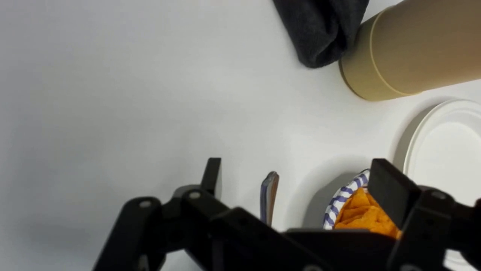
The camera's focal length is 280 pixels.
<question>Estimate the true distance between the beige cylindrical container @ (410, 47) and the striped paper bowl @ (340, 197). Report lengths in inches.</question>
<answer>About 5.7 in, straight-line.</answer>
